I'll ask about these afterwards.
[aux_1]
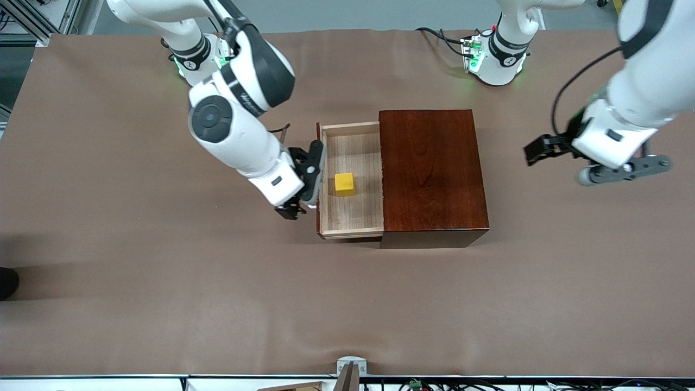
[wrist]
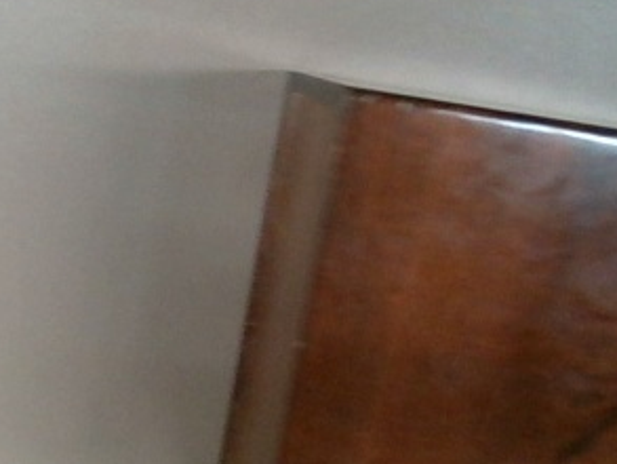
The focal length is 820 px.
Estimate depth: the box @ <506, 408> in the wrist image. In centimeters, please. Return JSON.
{"answer_cm": 38.6}
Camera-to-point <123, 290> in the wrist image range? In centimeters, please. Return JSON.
{"answer_cm": 56.4}
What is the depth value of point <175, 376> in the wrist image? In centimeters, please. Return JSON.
{"answer_cm": 58.4}
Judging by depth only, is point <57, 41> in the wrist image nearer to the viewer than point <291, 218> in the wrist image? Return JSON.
{"answer": false}
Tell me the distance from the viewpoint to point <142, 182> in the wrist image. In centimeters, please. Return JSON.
{"answer_cm": 55.0}
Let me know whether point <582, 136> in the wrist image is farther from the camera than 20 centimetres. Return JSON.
{"answer": true}
